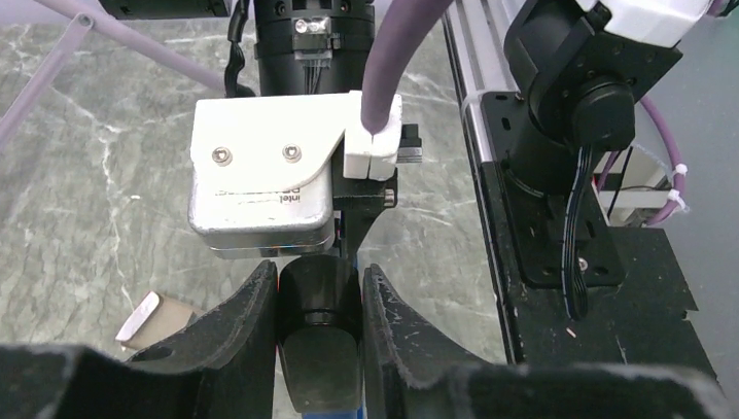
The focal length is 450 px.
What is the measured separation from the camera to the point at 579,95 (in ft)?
0.848

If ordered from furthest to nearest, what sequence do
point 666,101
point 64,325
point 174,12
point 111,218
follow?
point 666,101, point 111,218, point 64,325, point 174,12

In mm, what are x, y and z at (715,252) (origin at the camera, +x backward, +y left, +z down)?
(-334, -251, 32)

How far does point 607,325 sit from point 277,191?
0.262m

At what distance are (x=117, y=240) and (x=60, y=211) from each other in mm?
63

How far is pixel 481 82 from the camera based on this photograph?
451 millimetres

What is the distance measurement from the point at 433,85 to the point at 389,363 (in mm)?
408

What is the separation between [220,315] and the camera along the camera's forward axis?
0.313 ft

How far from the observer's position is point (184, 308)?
0.967ft

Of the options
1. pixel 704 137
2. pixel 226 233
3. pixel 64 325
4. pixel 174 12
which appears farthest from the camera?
pixel 704 137

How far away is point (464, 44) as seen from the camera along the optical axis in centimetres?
48.4

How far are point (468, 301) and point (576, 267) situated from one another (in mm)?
73

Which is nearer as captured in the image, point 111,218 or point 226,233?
point 226,233

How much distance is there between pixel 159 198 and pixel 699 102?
0.495 m

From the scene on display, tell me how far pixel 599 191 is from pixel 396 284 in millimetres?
184

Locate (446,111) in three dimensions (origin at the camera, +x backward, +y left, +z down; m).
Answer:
(-0.424, -0.071, -0.091)

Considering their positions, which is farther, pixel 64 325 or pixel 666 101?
pixel 666 101

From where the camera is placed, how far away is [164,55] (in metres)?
0.337

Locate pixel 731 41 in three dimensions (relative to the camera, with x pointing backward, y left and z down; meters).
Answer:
(-0.493, -0.381, -0.177)

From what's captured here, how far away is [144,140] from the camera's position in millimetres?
394

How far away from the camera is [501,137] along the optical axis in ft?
1.281

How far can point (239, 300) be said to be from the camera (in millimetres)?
106

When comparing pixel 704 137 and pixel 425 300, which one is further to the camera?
pixel 704 137
